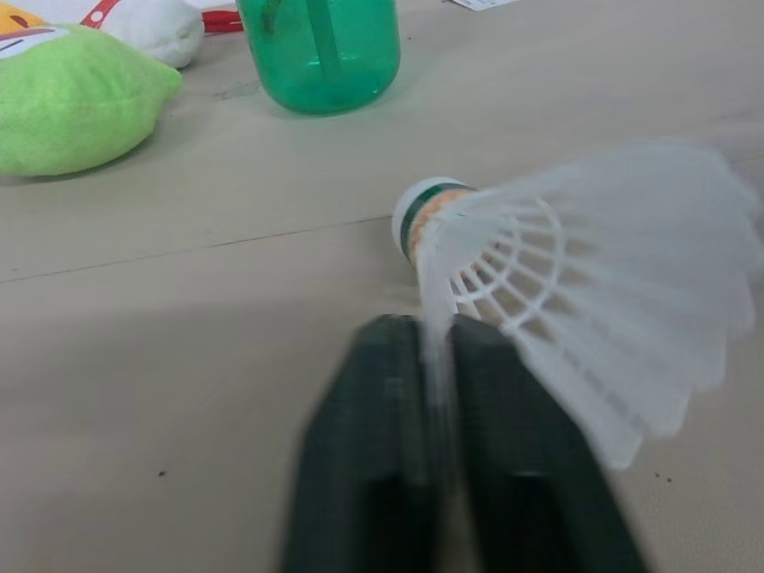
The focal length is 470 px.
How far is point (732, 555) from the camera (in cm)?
7.5
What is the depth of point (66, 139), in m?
0.18
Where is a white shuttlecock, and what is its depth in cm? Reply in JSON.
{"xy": [609, 333], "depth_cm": 11.5}
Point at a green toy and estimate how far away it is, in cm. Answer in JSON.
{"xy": [84, 96], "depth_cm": 17.6}
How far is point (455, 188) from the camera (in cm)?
13.5
